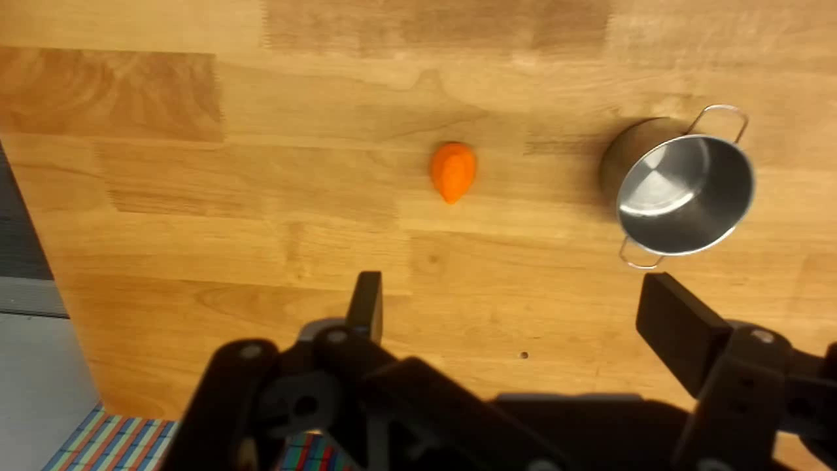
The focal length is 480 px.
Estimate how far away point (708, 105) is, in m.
0.39
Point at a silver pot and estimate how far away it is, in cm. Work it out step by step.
Location: (675, 174)
Endpoints: (665, 117), (700, 250)
Span in pixels = sqrt((700 - 665)^2 + (250 - 117)^2) = 138 px
Real span ≈ 10.9 cm
Distance from the camera = focal length * real span / span in pixels = 480 * 10.9 / 138 = 37.9 cm
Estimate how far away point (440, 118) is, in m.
0.41
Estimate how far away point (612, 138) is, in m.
0.41
